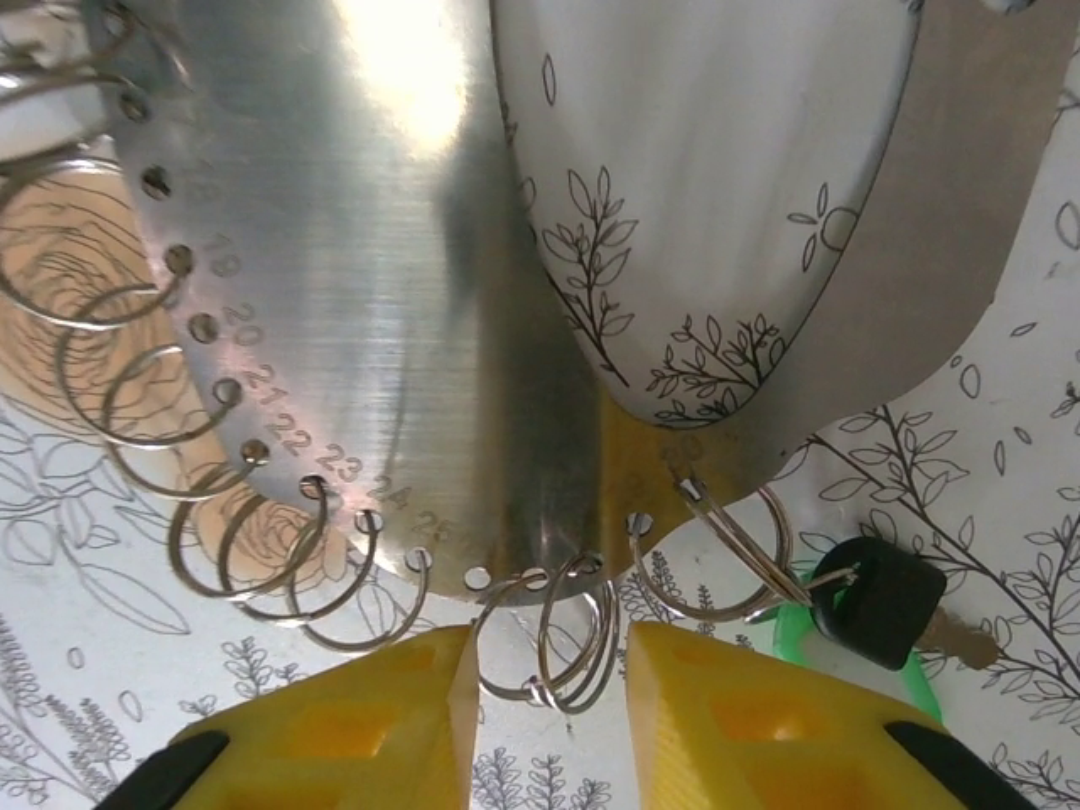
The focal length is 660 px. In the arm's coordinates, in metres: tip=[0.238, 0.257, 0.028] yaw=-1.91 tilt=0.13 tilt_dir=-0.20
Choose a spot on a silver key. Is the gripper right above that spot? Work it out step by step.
Silver key: at (962, 642)
Where the gripper would land: (553, 598)
Gap right in the picture ≈ 0.070 m
Gap up in the picture ≈ -0.011 m
Picture right, in the arm's axes = (cos(yaw), sin(yaw)) = (cos(-1.91), sin(-1.91)) = (-0.333, -0.943)
Picture up, in the arm's axes = (-sin(yaw), cos(yaw)) = (0.943, -0.333)
Move = gap right · picture right + gap up · picture up = 0.070 · (-0.333, -0.943) + (-0.011) · (0.943, -0.333) = (-0.034, -0.062) m
New position = tip + move = (0.238, 0.257) + (-0.034, -0.062) = (0.204, 0.195) m
Length of the move = √((-0.034)² + (-0.062)²) = 0.071 m
Lined up (within 0.02 m)? 0.071 ≥ 0.02, so no
